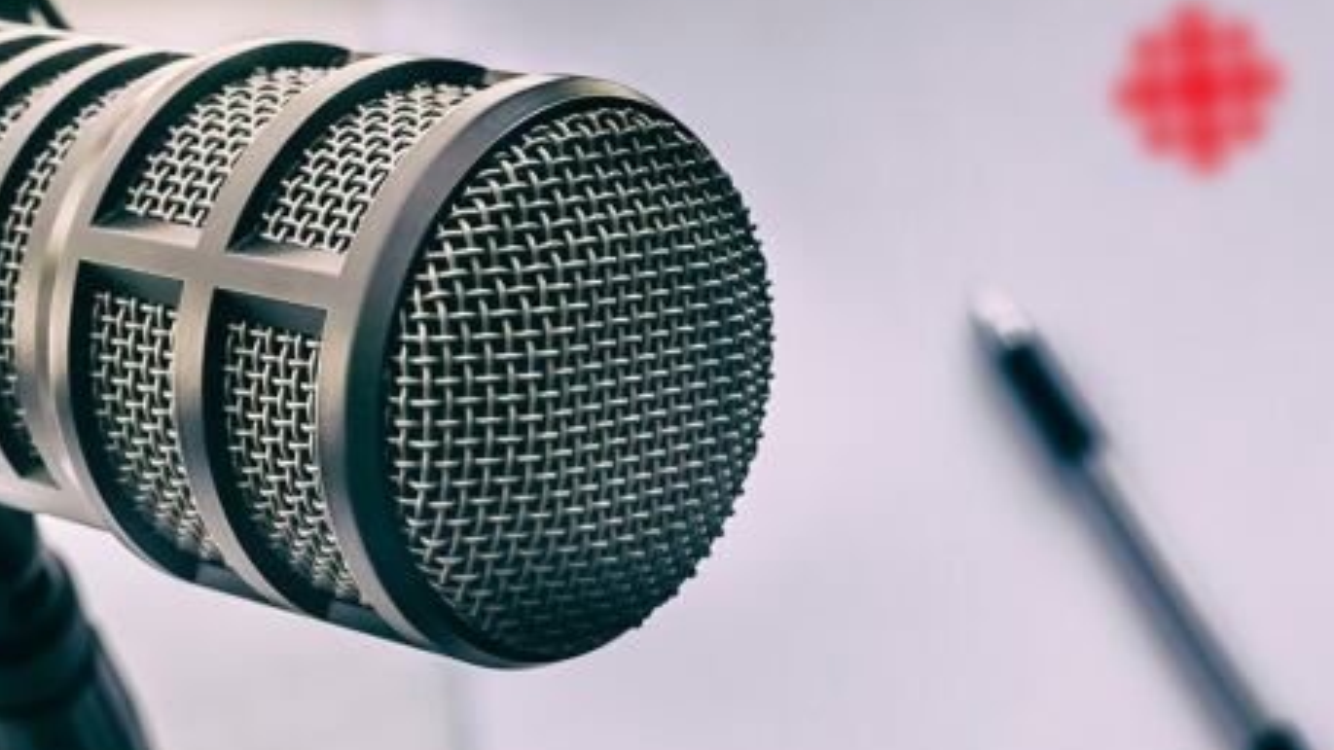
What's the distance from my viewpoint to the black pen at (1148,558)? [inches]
20.5
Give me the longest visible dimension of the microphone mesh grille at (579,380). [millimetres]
57
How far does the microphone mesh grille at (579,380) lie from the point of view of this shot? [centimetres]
28.1
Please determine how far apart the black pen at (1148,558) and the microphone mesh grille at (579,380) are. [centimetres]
26.6
